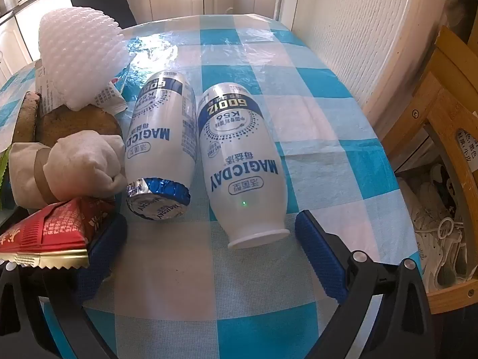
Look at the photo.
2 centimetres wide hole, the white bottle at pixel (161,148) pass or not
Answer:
no
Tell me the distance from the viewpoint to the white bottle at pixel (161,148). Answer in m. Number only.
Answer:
0.091
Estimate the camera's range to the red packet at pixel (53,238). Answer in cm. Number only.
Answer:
5.8
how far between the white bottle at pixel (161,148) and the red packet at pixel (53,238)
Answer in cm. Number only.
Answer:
6.2
